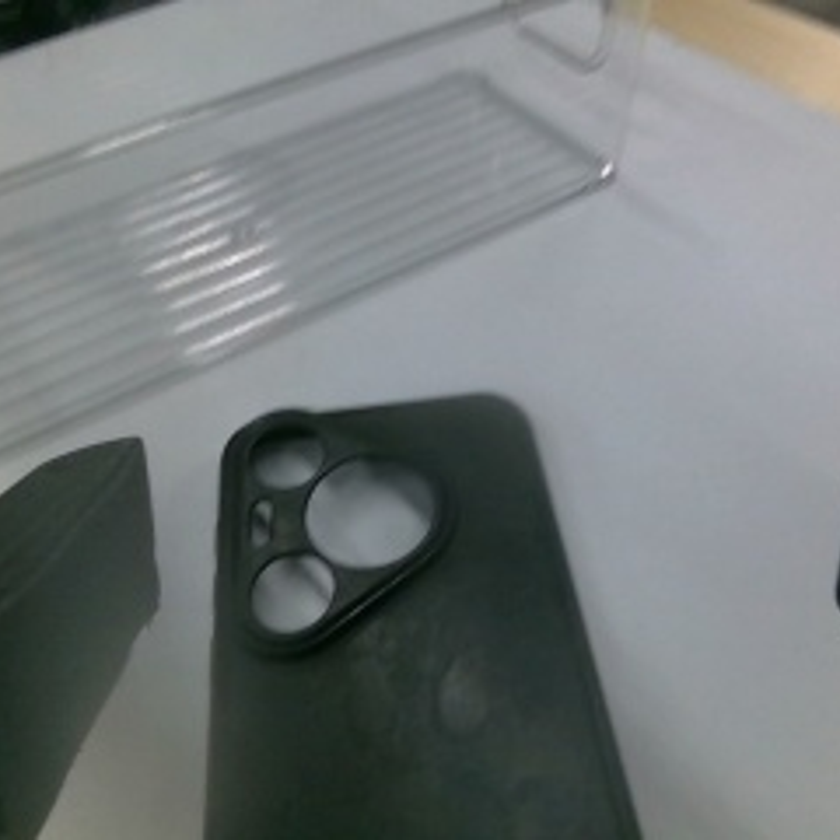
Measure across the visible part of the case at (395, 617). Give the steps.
Actual size ≈ 7.5 cm
Edges: (215, 617), (579, 617)
Size in the image = 579 - 215 = 364 px
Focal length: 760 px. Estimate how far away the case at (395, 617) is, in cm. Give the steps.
Distance = focal length × actual size / size in the image = 760 × 7.5 / 364 = 15.7 cm
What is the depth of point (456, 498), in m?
0.174
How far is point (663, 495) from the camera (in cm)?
18.7
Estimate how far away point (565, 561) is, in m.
0.165
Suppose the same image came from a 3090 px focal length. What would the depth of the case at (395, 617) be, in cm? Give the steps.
Distance = focal length × actual size / size in the image = 3090 × 7.5 / 364 = 63.7 cm
